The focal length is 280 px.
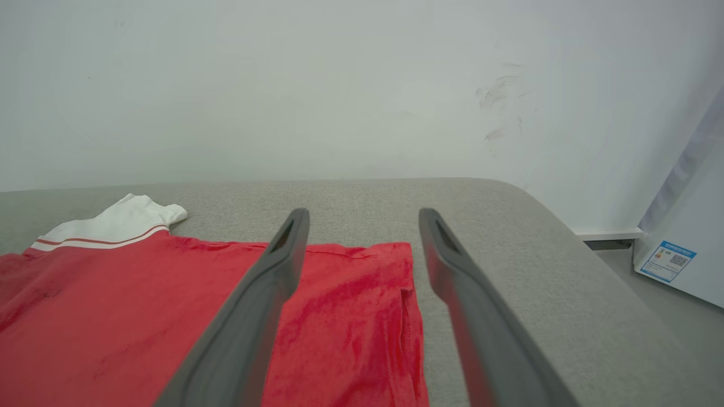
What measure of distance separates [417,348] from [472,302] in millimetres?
175

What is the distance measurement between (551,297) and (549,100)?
19.82 inches

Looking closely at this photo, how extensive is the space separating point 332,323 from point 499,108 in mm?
576

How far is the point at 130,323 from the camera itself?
0.232m

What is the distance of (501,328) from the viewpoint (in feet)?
0.207

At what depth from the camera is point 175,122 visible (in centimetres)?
58.2

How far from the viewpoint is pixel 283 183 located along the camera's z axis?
471mm

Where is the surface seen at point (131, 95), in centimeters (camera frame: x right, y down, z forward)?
(-47.0, -21.4, 55.0)

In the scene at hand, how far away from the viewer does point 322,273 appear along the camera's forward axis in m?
0.277

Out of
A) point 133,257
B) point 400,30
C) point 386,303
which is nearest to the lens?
point 386,303

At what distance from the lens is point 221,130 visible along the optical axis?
596 millimetres

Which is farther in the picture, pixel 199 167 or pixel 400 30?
pixel 199 167

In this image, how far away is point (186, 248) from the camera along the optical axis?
307 millimetres

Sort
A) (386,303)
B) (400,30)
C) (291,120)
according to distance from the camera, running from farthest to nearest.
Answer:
(291,120), (400,30), (386,303)

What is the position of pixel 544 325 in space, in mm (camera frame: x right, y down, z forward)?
(164, 113, 242)

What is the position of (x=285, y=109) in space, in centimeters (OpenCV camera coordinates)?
(-15.8, -19.0, 57.8)

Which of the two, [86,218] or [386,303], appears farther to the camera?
[86,218]

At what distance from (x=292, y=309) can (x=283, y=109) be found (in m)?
0.456

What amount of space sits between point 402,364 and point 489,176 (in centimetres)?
58.7

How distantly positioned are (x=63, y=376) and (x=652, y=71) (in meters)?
1.026

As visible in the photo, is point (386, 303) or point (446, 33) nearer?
point (386, 303)

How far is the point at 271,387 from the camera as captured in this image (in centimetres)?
19.2

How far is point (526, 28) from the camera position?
0.521 metres
